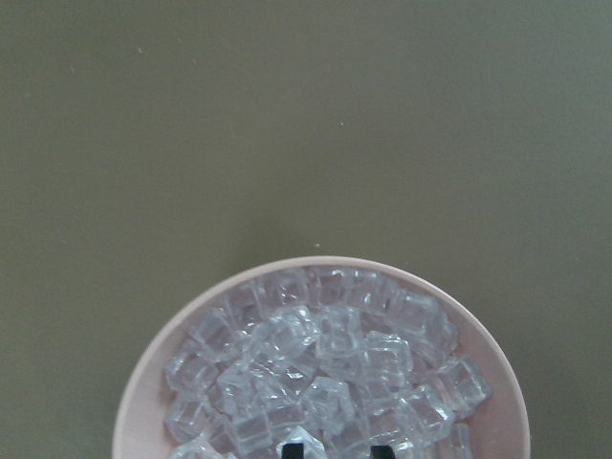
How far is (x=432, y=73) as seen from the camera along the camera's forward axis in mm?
325

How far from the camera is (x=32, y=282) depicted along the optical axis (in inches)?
12.64

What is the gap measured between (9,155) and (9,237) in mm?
59

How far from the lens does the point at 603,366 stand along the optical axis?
0.328 metres

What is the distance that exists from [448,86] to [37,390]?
14.74 inches

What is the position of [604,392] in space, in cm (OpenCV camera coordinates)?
(22.1, 11.9, 32.8)

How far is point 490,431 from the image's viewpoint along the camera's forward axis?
24.9cm

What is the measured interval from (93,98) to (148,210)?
89 mm

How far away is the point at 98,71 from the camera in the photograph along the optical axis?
0.317 m

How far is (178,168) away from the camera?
1.055 ft

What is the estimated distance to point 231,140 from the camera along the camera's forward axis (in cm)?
32.2

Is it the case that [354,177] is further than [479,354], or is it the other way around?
[354,177]

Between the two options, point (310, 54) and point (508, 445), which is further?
point (310, 54)

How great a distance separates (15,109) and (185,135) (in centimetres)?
12.1

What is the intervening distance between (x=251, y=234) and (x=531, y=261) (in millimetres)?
210

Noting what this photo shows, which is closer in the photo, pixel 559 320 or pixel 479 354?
pixel 479 354

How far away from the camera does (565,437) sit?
328 mm

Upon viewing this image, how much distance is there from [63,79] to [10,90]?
3.8 centimetres

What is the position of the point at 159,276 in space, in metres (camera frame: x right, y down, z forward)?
(-0.106, 0.032, 0.321)

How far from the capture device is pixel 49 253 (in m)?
0.321

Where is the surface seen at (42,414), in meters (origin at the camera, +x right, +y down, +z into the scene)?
(-0.194, 0.134, 0.326)
